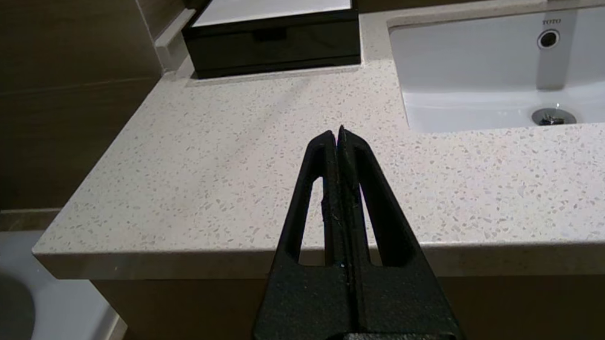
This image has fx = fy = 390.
Please report the distance between the lens and the surface at (287, 6).
490 mm.
Please report the distance between the lens and the surface at (357, 52).
483 mm.
Please report the distance between the lens and the surface at (466, 263).
282 mm.
Please report the distance between the lens and the surface at (156, 329).
432 mm.
Please report the distance between the lens and the surface at (39, 13).
508 mm.
